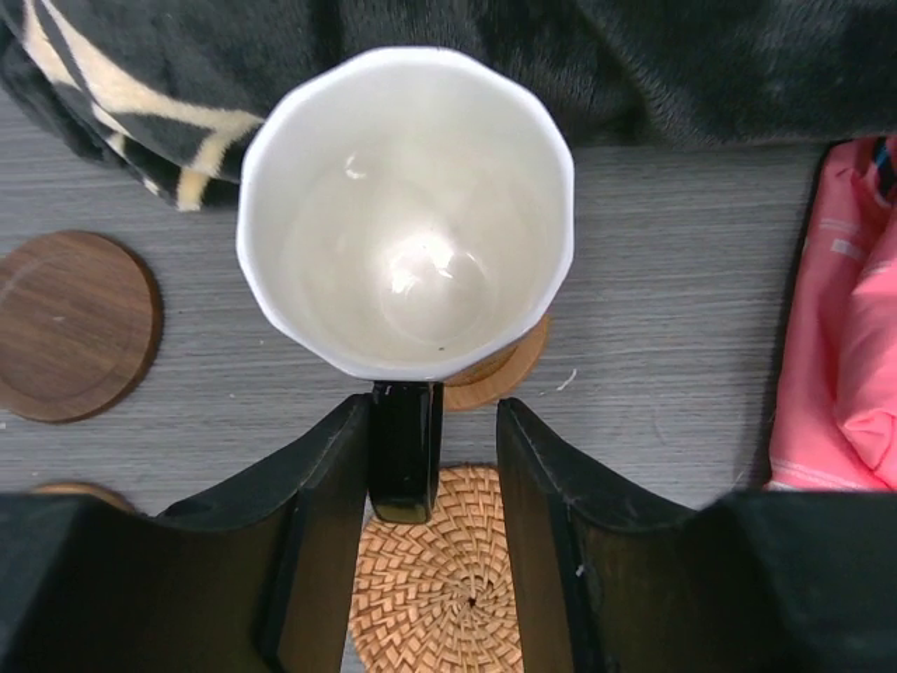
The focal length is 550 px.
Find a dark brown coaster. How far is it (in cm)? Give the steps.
Location: (79, 297)
Opposite edges: (81, 232), (81, 418)
Span in pixels = 418 - 232 = 186 px
Physical span ~ 8.7 cm
Depth = focal length * physical span / span in pixels = 550 * 8.7 / 186 = 25.7 cm
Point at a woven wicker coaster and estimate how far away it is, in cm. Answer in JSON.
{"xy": [435, 592], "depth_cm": 22.6}
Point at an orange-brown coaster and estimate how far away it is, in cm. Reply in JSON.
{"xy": [494, 377], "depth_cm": 23.7}
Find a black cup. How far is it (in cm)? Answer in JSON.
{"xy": [407, 410], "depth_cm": 14.0}
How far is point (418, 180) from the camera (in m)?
0.136
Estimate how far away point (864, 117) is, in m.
0.179
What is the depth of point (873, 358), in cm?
18.3
